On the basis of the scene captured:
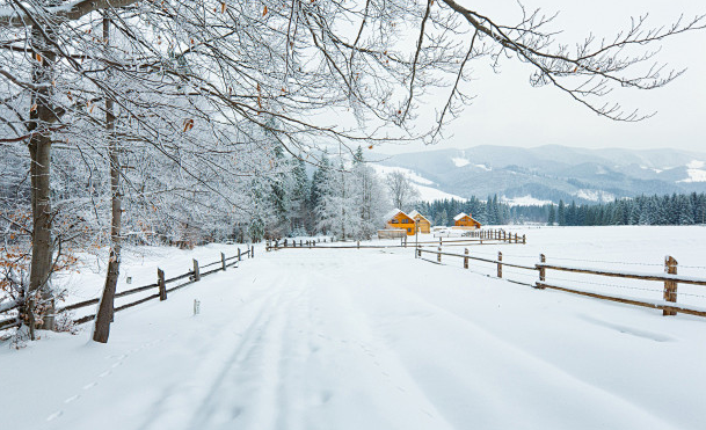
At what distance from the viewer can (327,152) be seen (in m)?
3.87

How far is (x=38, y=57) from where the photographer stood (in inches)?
121

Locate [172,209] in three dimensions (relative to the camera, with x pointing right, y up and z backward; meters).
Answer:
(-3.97, 0.13, -6.83)

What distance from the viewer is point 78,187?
244 inches

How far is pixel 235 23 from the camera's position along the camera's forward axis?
3323mm

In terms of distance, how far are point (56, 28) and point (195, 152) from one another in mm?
1519

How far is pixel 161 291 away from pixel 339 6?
9901mm

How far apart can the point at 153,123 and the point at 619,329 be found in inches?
313

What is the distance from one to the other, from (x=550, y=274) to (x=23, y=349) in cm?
1942

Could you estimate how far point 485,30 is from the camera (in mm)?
3368

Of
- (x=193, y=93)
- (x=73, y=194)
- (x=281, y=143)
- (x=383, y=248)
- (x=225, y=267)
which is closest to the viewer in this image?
(x=193, y=93)

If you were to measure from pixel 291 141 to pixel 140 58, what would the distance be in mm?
1764

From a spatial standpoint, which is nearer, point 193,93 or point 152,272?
point 193,93

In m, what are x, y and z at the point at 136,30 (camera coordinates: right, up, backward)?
(-2.32, 1.97, -3.30)

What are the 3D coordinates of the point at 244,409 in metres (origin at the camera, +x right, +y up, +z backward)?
(-1.29, -2.29, -3.73)

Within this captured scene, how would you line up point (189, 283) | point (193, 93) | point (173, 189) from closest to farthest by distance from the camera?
point (193, 93), point (173, 189), point (189, 283)

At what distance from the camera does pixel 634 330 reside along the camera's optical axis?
5.59 meters

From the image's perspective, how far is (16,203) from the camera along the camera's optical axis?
20.7 ft

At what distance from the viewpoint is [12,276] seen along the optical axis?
4763 mm

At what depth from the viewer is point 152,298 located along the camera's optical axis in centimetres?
978

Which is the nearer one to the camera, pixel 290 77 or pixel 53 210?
pixel 290 77

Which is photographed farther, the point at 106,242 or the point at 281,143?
the point at 106,242

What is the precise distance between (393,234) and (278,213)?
51.8ft
